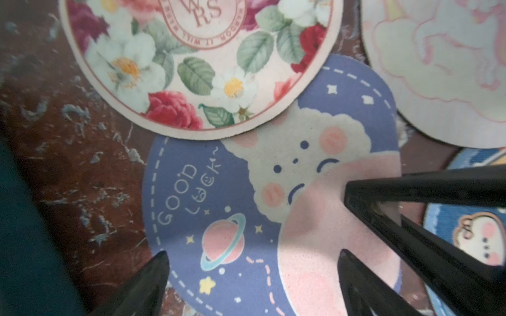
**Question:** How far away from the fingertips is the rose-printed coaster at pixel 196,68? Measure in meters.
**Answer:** The rose-printed coaster lies roughly 0.113 m from the fingertips.

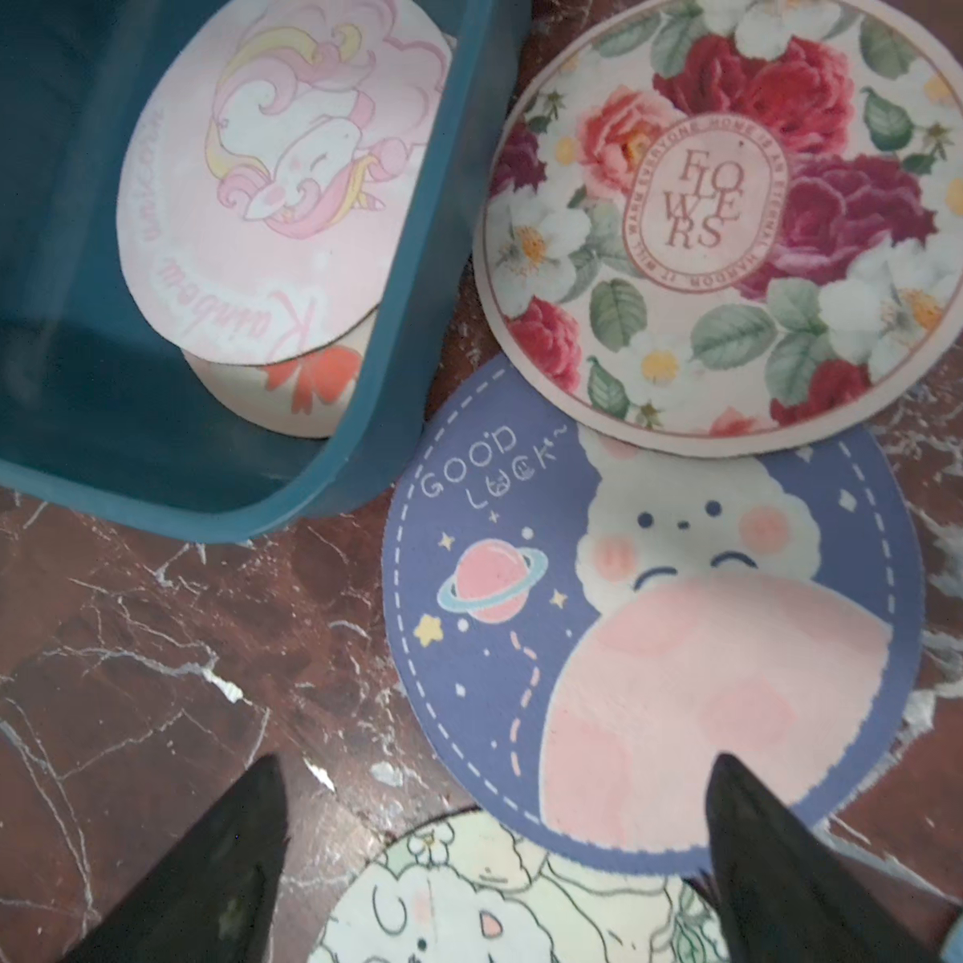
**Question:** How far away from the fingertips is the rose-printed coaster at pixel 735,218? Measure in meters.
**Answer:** The rose-printed coaster at pixel 735,218 lies roughly 0.193 m from the fingertips.

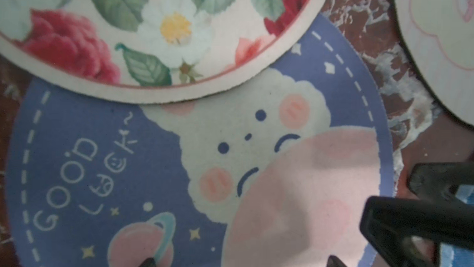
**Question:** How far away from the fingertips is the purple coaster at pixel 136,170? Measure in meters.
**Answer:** The purple coaster lies roughly 0.061 m from the fingertips.

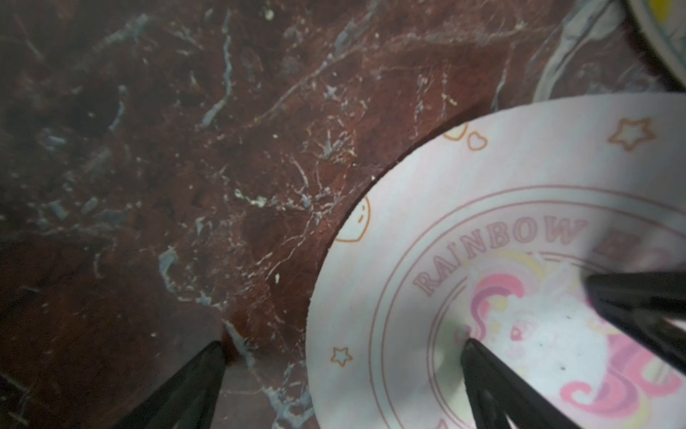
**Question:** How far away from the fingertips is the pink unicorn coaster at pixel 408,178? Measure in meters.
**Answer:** The pink unicorn coaster at pixel 408,178 lies roughly 0.067 m from the fingertips.

